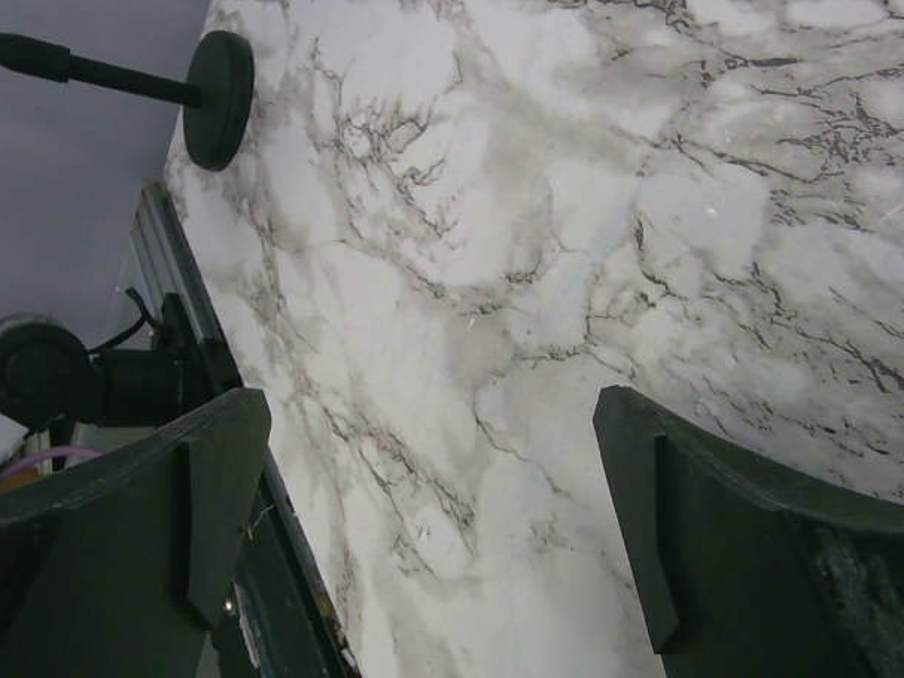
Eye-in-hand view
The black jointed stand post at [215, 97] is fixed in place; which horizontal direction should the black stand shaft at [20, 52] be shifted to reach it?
right
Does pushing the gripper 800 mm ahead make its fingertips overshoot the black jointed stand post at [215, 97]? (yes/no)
yes
